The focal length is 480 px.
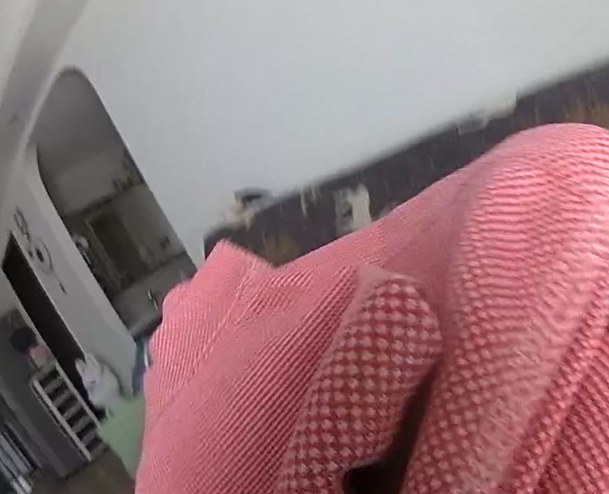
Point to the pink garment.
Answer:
[446,391]

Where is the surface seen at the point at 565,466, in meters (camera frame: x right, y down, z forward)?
(0.040, 0.032, 0.061)

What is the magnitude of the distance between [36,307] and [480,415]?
419.0 cm

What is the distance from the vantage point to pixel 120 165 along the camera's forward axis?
3.72 meters

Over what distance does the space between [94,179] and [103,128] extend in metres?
0.71

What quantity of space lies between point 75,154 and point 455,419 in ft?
11.35

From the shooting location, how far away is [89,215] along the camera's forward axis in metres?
3.70

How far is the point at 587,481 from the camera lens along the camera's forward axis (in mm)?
58

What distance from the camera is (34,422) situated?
3549mm

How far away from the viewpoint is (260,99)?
1566 millimetres

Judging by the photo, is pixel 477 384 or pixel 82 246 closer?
pixel 477 384

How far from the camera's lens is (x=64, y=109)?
249.9cm

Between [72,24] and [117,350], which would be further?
[117,350]

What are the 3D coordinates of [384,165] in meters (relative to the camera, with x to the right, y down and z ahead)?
(0.212, -0.229, 1.305)

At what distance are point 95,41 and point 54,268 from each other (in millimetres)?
1803

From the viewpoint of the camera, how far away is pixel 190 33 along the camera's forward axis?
1.62 m

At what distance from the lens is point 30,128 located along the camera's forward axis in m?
2.52

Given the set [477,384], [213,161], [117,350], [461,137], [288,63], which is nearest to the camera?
[477,384]
